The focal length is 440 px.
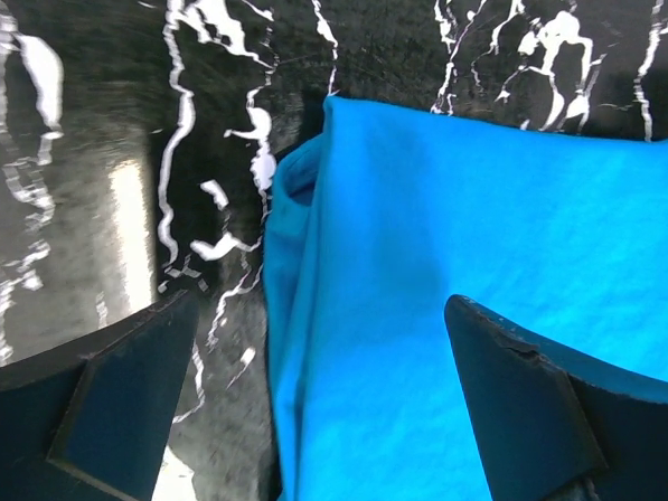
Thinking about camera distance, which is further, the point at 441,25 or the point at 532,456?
the point at 441,25

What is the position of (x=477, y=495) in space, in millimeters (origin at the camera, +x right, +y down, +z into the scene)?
(60, 103, 182)

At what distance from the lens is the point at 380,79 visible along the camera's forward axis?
0.516 ft

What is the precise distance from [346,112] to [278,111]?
0.031 meters

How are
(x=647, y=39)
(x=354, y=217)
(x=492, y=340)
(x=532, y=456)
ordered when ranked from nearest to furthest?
1. (x=532, y=456)
2. (x=492, y=340)
3. (x=354, y=217)
4. (x=647, y=39)

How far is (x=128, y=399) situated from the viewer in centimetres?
9.8

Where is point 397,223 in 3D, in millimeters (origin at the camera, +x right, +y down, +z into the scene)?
(21, -9, 147)

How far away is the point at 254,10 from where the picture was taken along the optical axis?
14.3cm

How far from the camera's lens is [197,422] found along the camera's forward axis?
183 millimetres

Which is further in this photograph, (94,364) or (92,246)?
(92,246)

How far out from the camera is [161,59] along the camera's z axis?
14.2cm

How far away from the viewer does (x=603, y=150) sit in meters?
0.160

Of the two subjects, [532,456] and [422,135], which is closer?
[532,456]

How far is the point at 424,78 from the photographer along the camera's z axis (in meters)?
0.160

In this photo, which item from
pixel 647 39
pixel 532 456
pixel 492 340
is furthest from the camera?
pixel 647 39

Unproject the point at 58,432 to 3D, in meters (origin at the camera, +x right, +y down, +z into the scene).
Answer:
(-0.047, 0.031, 0.073)

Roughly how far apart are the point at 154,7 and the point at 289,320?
0.373 ft

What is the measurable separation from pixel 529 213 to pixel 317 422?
0.108 meters

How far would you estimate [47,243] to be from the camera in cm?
15.1

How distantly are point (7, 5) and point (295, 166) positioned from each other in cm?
9.9

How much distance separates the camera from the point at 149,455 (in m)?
0.110

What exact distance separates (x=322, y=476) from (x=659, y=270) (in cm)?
15.6

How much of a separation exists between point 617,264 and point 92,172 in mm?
197
